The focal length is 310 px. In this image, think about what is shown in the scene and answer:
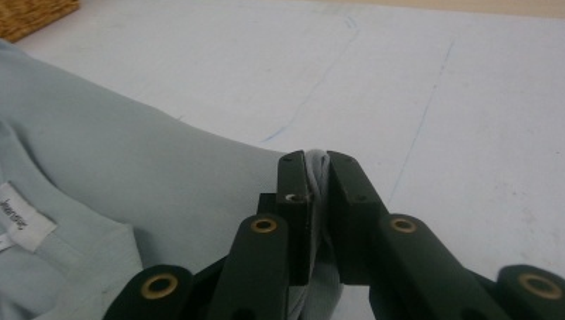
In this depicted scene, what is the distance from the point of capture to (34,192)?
164 millimetres

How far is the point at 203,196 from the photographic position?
0.444 feet

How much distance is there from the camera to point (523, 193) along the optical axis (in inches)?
5.20

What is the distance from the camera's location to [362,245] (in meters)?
0.07

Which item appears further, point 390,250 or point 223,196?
point 223,196

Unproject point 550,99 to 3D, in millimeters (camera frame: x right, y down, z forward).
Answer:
(148, -33, 165)

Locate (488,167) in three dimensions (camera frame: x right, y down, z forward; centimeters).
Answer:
(9.9, 0.3, 14.4)

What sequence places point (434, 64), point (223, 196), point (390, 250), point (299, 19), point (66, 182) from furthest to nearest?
point (299, 19) > point (434, 64) > point (66, 182) > point (223, 196) > point (390, 250)

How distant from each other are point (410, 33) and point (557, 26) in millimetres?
95

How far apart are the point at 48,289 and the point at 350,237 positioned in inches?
4.35

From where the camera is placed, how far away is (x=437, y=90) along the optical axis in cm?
18.6

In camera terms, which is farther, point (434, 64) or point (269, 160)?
point (434, 64)

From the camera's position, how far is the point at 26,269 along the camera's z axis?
12.3 cm

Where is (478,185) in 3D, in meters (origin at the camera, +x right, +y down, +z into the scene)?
(0.090, 0.012, 0.139)

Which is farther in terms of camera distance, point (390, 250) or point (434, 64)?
point (434, 64)

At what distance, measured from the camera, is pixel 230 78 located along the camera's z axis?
0.773 ft

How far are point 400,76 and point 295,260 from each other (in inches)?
6.55

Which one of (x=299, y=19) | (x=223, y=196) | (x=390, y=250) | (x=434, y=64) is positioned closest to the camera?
(x=390, y=250)

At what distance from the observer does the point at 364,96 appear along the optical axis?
0.19 m

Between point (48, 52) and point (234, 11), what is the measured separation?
0.21 meters

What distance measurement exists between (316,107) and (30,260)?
0.529 ft

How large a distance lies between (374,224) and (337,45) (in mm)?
200

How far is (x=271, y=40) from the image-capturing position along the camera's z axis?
265mm
